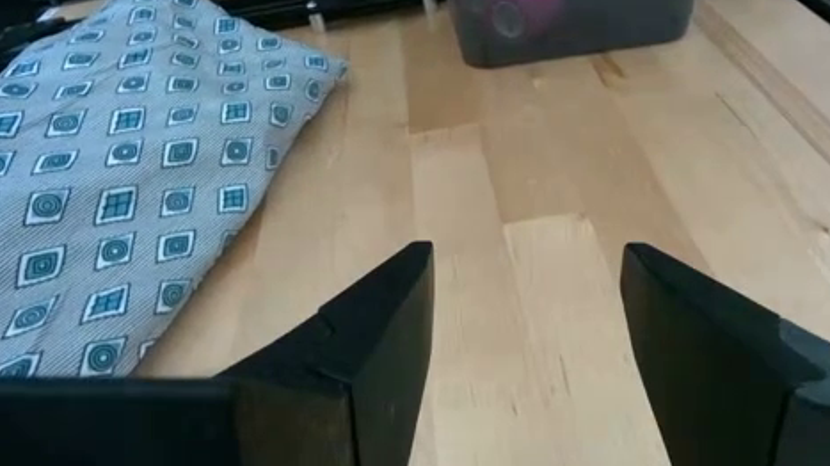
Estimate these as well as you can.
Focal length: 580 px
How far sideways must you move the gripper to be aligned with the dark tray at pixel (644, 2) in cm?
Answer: right by 12
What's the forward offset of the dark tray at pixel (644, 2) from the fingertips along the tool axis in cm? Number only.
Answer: 36
